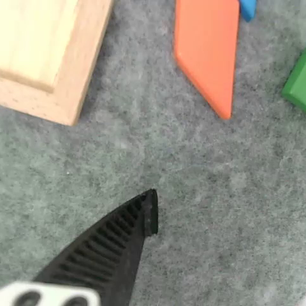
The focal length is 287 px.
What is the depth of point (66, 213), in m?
0.122
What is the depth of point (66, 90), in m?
0.107
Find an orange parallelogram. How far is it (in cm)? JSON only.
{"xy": [209, 45], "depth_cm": 11.9}
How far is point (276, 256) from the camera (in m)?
0.150
